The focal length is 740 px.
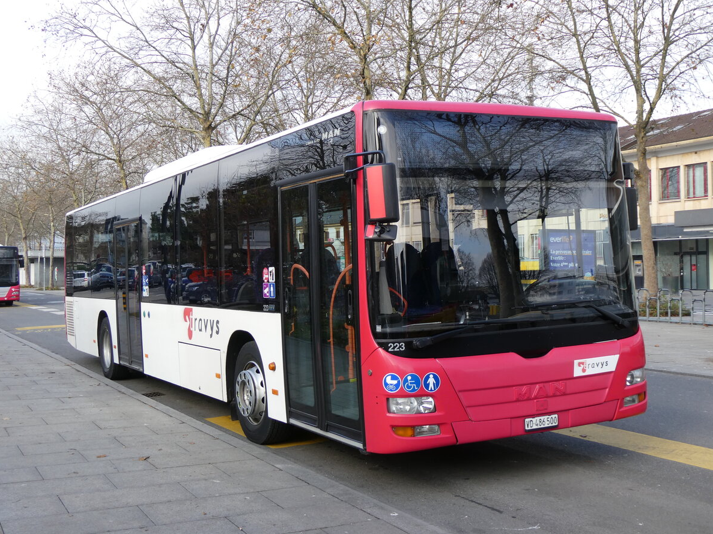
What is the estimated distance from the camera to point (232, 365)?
7939 mm

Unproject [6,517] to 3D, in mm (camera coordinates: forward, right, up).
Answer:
(4874, -2304, -1653)

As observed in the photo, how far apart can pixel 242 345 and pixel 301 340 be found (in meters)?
1.47

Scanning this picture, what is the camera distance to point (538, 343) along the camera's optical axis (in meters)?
5.75

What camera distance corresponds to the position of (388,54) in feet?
67.4

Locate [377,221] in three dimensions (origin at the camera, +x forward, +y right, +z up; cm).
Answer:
(529, 15, 32)

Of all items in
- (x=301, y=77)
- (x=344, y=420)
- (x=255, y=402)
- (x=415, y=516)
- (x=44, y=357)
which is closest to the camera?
(x=415, y=516)

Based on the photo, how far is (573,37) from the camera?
23508 mm

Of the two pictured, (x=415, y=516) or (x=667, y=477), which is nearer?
(x=415, y=516)

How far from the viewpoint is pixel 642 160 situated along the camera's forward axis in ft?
78.7

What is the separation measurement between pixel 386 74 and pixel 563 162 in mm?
15782

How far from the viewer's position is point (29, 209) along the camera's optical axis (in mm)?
66126

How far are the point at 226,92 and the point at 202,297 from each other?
19.6 m

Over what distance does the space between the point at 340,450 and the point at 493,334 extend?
2359 millimetres

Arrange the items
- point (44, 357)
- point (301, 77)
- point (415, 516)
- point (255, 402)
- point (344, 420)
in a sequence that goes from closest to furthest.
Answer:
point (415, 516), point (344, 420), point (255, 402), point (44, 357), point (301, 77)

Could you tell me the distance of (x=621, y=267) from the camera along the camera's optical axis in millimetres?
6191

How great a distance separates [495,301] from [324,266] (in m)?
1.46

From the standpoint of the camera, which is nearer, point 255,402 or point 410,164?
point 410,164

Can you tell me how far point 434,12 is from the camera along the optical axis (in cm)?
2036

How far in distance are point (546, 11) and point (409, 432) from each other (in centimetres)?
1974

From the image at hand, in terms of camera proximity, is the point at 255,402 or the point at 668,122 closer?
the point at 255,402

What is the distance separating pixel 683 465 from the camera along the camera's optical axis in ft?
20.9

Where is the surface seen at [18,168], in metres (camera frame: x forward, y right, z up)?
(56.50, -25.78, 7.50)
